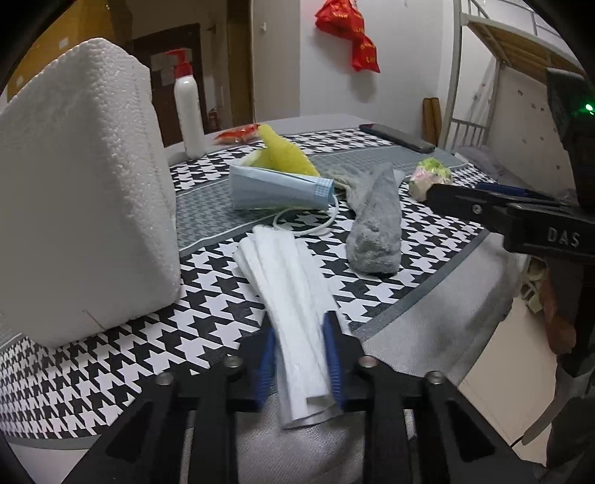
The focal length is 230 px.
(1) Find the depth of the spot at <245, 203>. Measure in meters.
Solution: approx. 0.203 meters
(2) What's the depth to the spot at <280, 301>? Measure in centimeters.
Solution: approx. 12.2 centimeters
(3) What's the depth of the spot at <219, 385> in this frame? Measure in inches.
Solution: approx. 2.5 inches
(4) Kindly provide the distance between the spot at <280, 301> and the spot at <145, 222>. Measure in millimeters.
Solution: approx. 84 millimeters
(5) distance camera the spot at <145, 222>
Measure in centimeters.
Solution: approx. 9.8 centimeters
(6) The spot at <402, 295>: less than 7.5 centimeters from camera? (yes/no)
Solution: no
